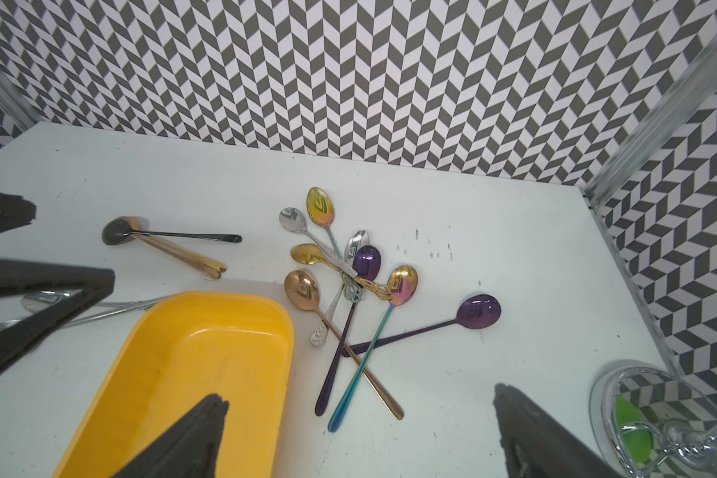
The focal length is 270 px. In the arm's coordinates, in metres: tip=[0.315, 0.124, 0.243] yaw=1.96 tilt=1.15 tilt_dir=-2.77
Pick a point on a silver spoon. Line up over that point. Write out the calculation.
Silver spoon: pixel (360, 239)
Where the gripper would land: (336, 454)
Gap right in the image ≈ 0.035 m
Gap up in the image ≈ 0.255 m
Image right, in the arm's axes = (cos(yaw), sin(yaw)) = (cos(1.96), sin(1.96)) = (-0.379, 0.925)
Image up, in the arm's axes = (-sin(yaw), cos(yaw)) = (-0.925, -0.379)
Move = gap right · image right + gap up · image up = 0.035 · (-0.379, 0.925) + 0.255 · (-0.925, -0.379) = (-0.249, -0.064) m
Goal = tip + move = (0.315, 0.124) + (-0.249, -0.064) = (0.066, 0.060) m
Length of the move = √((-0.249)² + (-0.064)²) = 0.257 m
Lined up before moving (within 0.02 m)? 0.257 ≥ 0.02, so no
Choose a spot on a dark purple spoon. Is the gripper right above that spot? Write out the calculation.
Dark purple spoon: pixel (480, 309)
Where the gripper would land: (336, 454)
Gap right in the image ≈ 0.186 m
Gap up in the image ≈ 0.144 m
Image right, in the arm's axes = (cos(yaw), sin(yaw)) = (cos(1.96), sin(1.96)) = (-0.379, 0.925)
Image up, in the arm's axes = (-sin(yaw), cos(yaw)) = (-0.925, -0.379)
Move = gap right · image right + gap up · image up = 0.186 · (-0.379, 0.925) + 0.144 · (-0.925, -0.379) = (-0.204, 0.117) m
Goal = tip + move = (0.315, 0.124) + (-0.204, 0.117) = (0.111, 0.241) m
Length of the move = √((-0.204)² + 0.117²) = 0.235 m
Lined up (within 0.02 m)? 0.235 ≥ 0.02, so no
